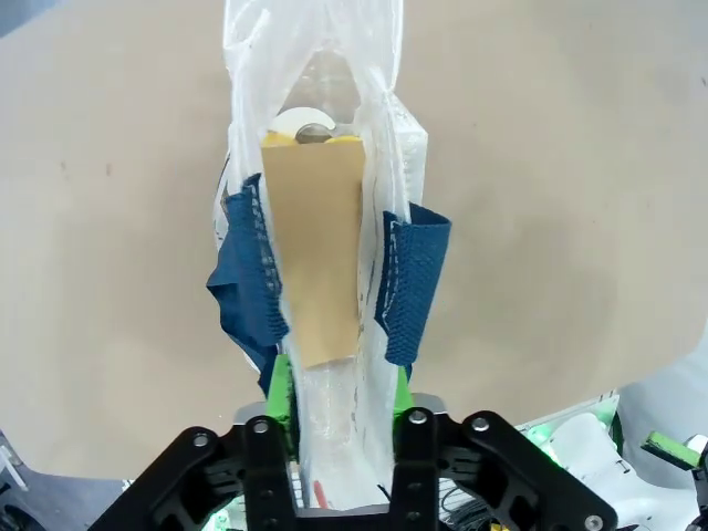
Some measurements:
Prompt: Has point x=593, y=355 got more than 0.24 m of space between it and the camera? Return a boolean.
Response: True

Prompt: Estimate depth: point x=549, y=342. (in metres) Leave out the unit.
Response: 0.47

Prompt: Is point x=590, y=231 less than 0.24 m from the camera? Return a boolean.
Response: False

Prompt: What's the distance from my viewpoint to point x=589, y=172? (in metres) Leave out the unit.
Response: 0.39

